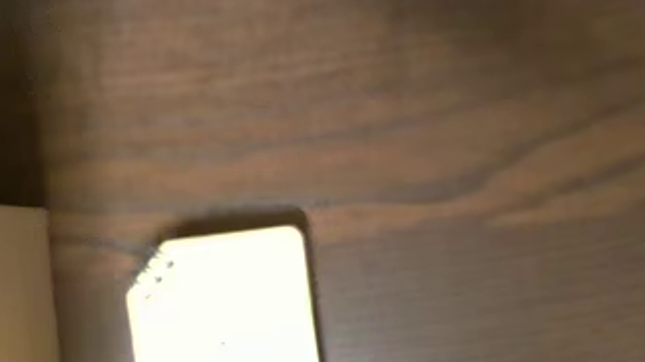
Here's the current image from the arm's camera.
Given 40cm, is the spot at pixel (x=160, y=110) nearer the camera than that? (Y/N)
Y
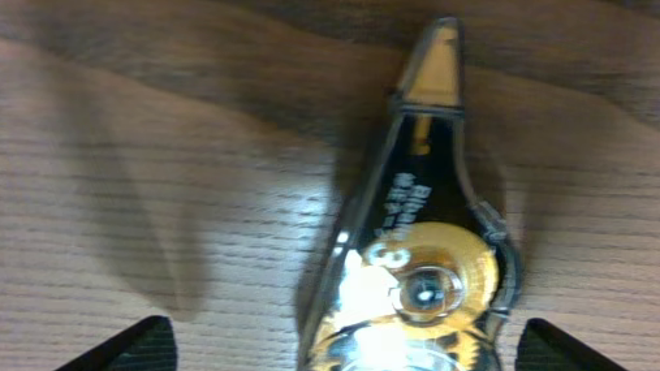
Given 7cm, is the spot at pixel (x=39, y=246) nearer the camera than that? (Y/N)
N
